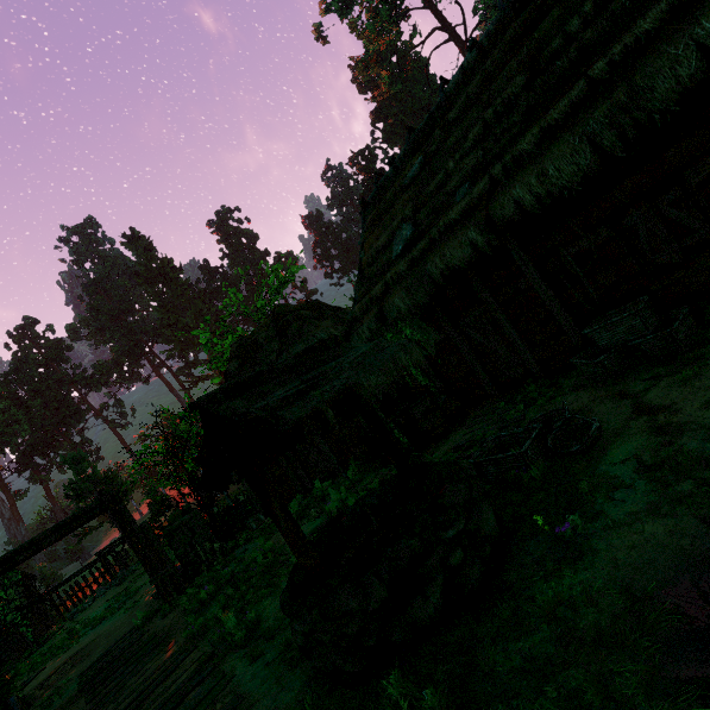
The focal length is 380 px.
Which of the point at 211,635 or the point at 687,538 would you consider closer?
the point at 687,538

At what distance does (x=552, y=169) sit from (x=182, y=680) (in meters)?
9.96

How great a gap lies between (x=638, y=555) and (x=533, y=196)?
5.82m

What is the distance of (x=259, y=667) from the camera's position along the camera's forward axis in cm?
489

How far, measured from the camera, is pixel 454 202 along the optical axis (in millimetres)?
8611

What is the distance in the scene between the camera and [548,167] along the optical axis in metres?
6.25

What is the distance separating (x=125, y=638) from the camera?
10.4 meters

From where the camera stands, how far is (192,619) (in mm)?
7532

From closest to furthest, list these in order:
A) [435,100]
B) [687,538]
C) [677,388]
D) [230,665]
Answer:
[687,538], [677,388], [230,665], [435,100]

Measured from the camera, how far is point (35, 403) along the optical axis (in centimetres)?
4614

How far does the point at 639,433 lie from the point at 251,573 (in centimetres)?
745

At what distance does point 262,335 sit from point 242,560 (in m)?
7.53

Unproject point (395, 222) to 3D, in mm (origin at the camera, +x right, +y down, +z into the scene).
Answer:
(1212, -3950, 11282)

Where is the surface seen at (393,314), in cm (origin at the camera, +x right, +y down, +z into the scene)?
(104, -111, 1028)

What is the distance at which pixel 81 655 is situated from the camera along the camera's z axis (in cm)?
1191

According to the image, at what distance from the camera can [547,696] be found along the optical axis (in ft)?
7.51

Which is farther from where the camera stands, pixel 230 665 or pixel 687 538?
pixel 230 665

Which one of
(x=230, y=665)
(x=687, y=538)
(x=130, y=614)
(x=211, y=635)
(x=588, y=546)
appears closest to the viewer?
(x=687, y=538)

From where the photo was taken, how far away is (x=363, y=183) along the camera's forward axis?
161 feet

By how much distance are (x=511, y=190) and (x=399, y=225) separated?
492cm

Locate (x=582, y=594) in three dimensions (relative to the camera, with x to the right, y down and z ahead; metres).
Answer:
(1.70, 1.78, 2.82)

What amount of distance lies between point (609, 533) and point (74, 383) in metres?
60.6

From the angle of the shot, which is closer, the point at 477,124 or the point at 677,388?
the point at 677,388
